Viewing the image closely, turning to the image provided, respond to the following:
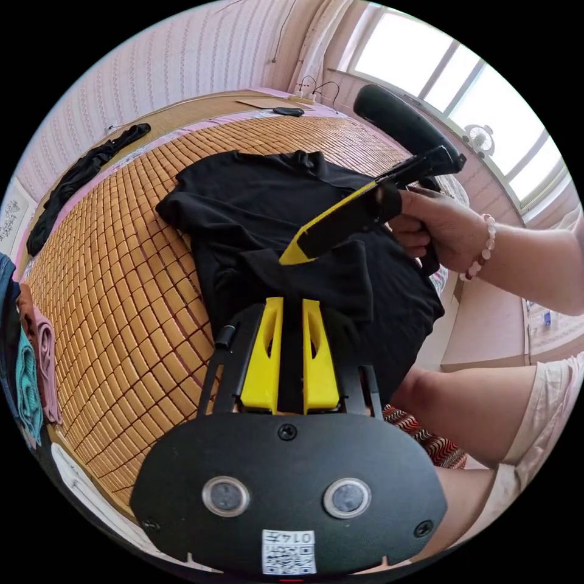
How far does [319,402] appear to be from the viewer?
0.061 m

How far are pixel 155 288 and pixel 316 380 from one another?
263mm

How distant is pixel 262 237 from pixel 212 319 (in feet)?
0.467

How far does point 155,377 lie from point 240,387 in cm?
20.6

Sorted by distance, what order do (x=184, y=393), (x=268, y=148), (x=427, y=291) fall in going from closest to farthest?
(x=184, y=393) < (x=427, y=291) < (x=268, y=148)

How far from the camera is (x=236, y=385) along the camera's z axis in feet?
0.212

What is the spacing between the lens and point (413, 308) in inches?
10.73

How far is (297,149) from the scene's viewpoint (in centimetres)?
40.7

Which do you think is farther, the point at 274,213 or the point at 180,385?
the point at 274,213

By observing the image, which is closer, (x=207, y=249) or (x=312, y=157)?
(x=207, y=249)

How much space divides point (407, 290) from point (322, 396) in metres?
0.303

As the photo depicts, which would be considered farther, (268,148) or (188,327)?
(268,148)

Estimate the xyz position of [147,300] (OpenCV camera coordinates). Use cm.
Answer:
(-21.8, 0.5, 19.8)

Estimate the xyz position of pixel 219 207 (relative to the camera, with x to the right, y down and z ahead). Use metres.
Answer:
(-0.132, -0.157, 0.260)

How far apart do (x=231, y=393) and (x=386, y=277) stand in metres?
0.300

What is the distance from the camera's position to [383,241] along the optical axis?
1.010 feet

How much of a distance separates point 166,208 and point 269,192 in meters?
0.197

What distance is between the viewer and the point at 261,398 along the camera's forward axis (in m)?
0.061

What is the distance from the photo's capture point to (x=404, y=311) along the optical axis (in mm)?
267

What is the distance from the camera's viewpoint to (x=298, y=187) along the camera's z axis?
1.058ft

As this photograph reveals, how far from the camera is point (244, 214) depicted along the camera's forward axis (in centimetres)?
26.5

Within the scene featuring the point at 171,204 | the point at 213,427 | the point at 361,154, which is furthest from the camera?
the point at 361,154

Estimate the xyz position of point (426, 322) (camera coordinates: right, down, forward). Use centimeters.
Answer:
(25.4, 4.9, 27.0)
